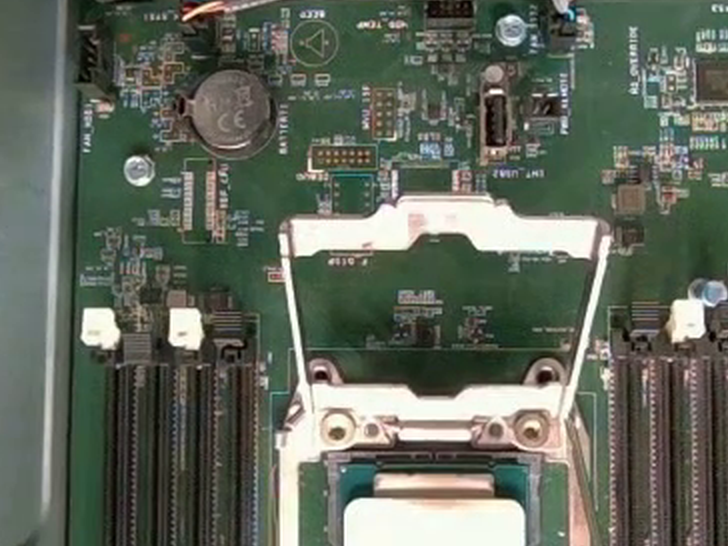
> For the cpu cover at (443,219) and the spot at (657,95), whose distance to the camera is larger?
The spot at (657,95)
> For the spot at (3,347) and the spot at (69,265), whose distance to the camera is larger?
The spot at (69,265)
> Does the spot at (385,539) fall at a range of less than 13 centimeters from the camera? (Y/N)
N
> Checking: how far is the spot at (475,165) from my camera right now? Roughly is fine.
20 centimeters
